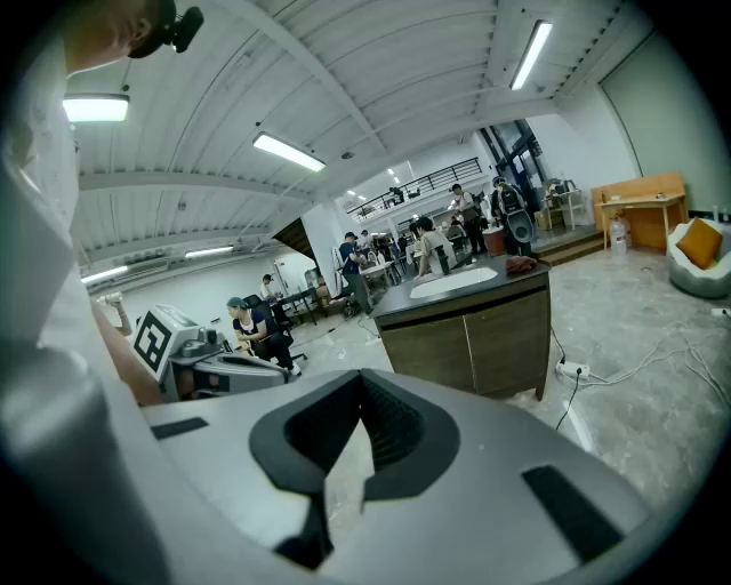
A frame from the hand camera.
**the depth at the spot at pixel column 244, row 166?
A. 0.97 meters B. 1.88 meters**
B

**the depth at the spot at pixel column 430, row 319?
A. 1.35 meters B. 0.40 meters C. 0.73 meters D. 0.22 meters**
C

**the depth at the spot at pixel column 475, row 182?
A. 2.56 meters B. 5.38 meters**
B

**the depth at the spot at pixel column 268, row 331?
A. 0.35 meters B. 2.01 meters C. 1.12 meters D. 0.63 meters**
B

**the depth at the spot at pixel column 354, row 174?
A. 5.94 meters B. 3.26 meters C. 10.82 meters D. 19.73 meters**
B

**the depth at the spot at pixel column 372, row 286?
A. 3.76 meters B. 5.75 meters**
A

